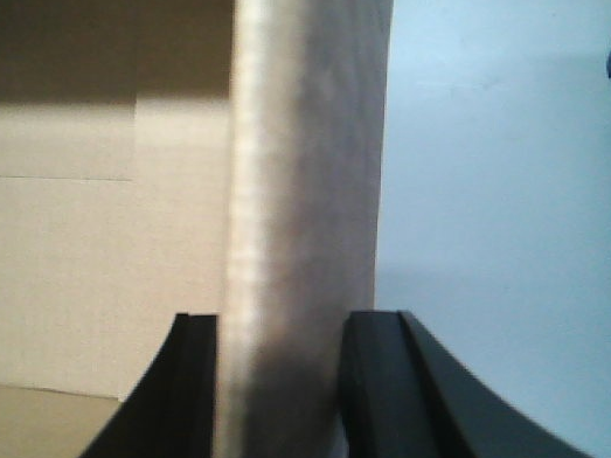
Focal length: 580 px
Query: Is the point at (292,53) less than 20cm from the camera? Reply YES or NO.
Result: YES
